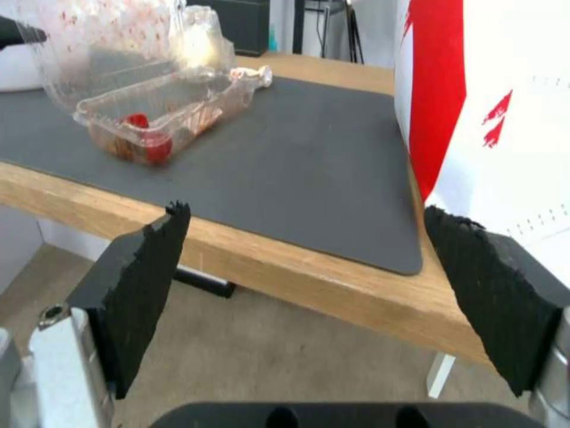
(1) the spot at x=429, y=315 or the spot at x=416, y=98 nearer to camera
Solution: spot at x=429, y=315
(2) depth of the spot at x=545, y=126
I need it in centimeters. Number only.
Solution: 15.3
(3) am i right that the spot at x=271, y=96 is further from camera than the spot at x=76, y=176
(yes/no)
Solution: Yes
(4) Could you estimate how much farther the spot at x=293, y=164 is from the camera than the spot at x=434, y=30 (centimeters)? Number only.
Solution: 11.5
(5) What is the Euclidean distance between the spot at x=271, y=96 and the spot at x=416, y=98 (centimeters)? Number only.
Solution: 27.4
